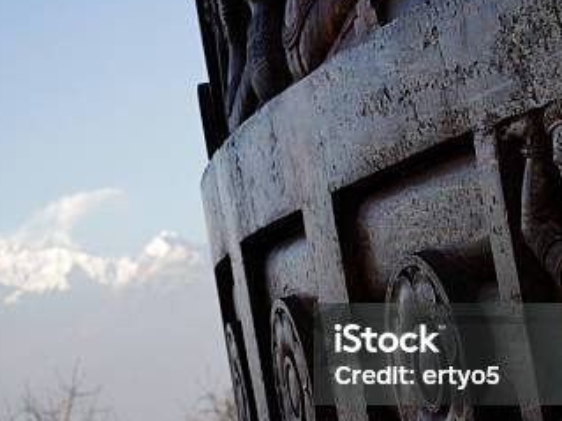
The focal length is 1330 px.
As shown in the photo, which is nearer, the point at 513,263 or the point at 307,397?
the point at 513,263

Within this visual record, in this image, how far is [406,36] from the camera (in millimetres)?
2399

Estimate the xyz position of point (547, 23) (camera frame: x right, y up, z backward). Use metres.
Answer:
(0.41, 0.29, -2.11)

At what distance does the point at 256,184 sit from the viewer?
3.08 meters

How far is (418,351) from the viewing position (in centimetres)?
244

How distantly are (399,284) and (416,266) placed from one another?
88 mm

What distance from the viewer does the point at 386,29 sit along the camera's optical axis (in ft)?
8.02

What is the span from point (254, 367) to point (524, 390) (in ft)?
3.92

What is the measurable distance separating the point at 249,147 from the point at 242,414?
0.92m

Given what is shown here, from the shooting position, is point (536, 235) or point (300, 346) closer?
point (536, 235)

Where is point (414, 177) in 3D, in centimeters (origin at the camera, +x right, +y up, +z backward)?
(25, 6, -249)

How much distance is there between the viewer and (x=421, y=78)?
2372mm

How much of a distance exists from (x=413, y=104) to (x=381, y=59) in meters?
0.12

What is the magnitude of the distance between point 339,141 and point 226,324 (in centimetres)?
125

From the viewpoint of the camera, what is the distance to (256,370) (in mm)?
3273

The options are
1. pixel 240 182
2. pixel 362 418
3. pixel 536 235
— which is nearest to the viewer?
pixel 536 235

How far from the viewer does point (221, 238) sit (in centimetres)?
360

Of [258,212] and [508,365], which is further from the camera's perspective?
[258,212]

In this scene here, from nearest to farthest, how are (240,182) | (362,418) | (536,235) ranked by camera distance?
(536,235) < (362,418) < (240,182)

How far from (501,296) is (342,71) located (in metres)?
0.61

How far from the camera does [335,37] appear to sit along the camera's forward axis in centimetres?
274

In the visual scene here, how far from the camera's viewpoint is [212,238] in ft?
12.3

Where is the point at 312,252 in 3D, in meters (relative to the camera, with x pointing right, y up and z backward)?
(0.07, -0.09, -2.80)
